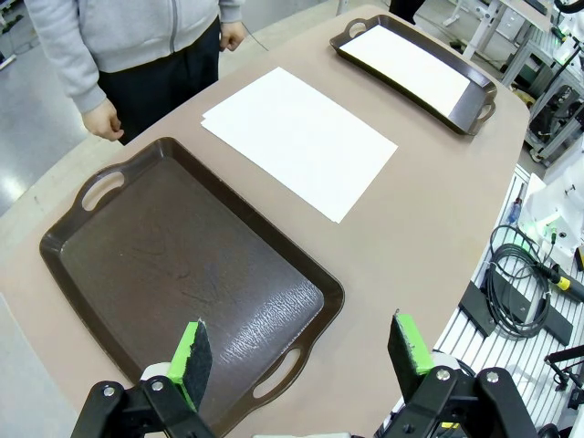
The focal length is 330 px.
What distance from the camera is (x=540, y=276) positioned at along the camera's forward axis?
2.165 ft

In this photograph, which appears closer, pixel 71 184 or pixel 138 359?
pixel 138 359

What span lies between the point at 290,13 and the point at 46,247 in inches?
99.41

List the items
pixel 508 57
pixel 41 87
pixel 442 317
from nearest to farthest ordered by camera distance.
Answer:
pixel 442 317
pixel 41 87
pixel 508 57

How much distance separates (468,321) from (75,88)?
91.7cm

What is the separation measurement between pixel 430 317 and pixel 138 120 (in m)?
0.77

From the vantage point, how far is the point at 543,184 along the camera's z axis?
749 mm

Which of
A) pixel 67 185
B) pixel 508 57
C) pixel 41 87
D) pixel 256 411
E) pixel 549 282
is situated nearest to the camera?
pixel 256 411

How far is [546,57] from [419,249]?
1.82m

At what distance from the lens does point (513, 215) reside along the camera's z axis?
72.2cm

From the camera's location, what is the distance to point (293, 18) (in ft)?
7.16

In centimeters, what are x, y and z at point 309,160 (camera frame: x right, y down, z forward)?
(3.1, -10.8, 55.2)

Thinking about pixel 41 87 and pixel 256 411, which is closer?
pixel 256 411

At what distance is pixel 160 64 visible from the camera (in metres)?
0.64

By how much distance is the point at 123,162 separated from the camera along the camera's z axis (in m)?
0.48

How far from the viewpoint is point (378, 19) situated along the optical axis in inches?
30.57

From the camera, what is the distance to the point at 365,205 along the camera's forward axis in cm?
52.8

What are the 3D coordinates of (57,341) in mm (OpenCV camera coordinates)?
(-340, 172, 374)

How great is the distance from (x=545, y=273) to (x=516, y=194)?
23.4 cm

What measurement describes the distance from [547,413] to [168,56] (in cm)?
122.0

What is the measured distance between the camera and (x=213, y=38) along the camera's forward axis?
0.72m

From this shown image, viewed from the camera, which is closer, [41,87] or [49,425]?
[49,425]

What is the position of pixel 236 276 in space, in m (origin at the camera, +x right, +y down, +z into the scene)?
(-0.076, 0.073, 0.447)
